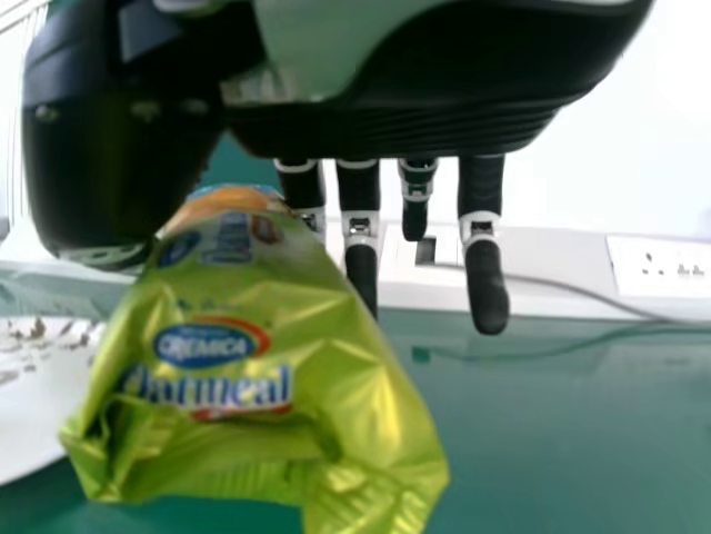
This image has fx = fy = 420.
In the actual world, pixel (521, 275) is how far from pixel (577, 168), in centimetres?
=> 17.7 centimetres
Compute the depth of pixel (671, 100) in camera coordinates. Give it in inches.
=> 19.2 inches
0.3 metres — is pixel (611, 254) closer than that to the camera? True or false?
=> False
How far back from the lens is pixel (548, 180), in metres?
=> 0.543 metres
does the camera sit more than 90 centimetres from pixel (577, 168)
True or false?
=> False
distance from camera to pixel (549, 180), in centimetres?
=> 54.3 centimetres
